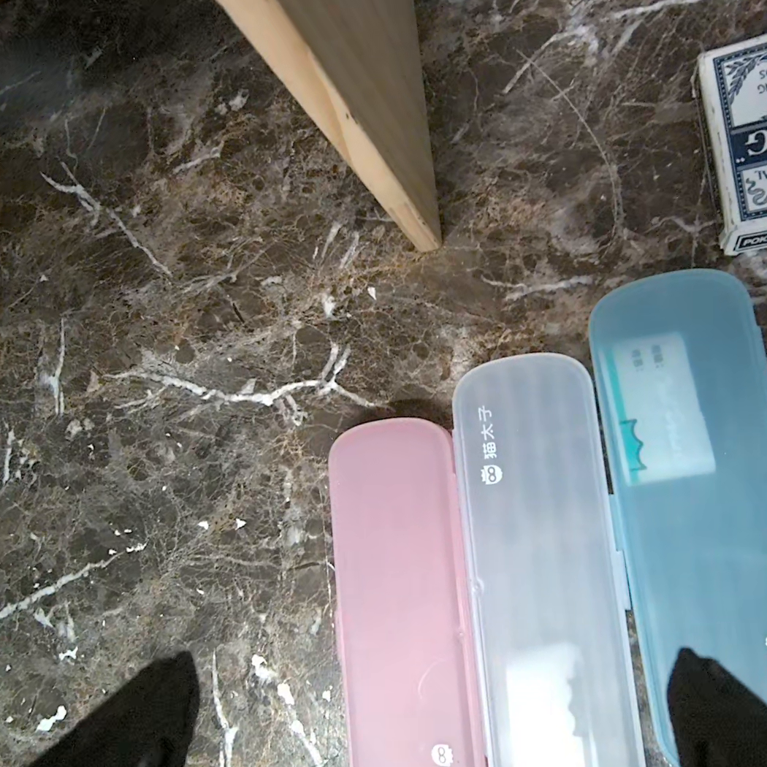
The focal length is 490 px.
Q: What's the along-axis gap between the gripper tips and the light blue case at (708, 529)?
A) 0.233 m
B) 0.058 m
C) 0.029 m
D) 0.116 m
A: D) 0.116 m
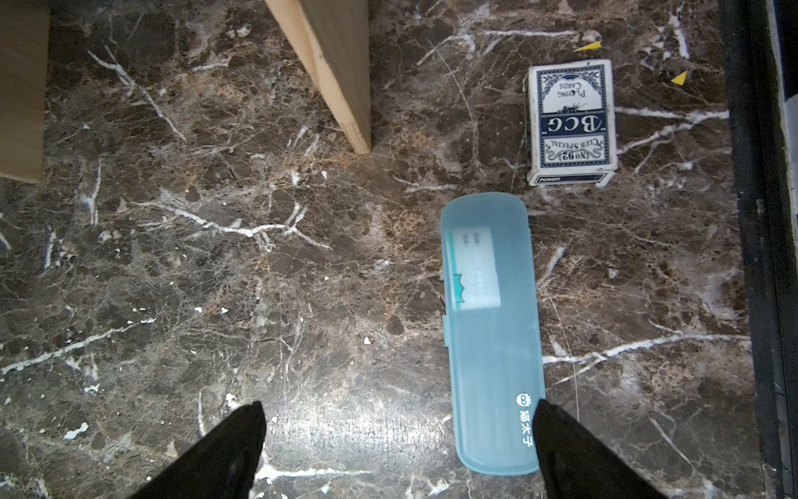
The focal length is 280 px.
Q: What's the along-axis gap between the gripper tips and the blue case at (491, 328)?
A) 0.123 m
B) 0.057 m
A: A) 0.123 m
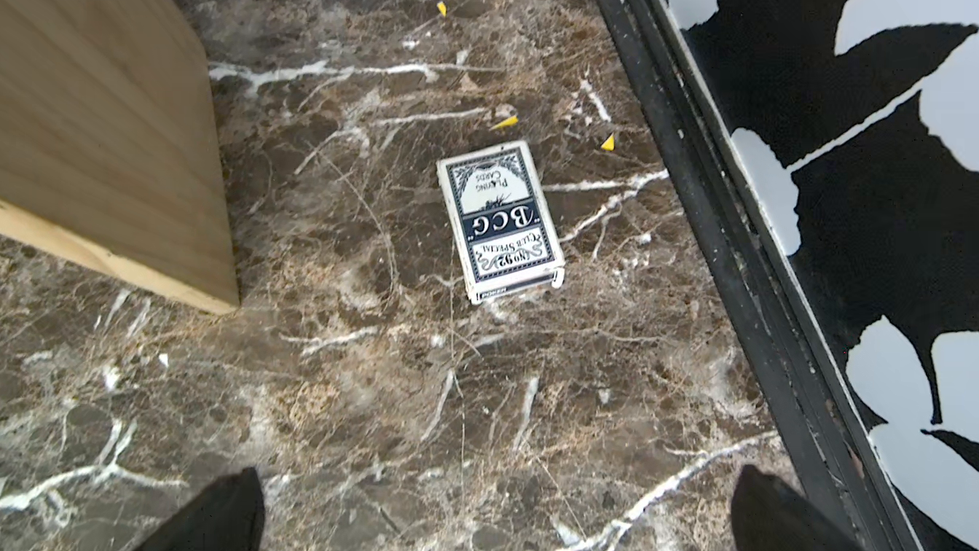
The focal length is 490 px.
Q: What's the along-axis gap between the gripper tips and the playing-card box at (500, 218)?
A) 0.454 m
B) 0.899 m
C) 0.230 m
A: C) 0.230 m
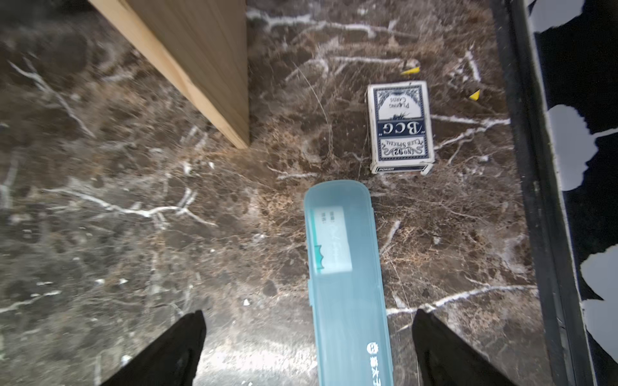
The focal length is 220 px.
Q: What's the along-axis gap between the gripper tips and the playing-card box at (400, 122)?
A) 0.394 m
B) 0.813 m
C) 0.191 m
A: C) 0.191 m
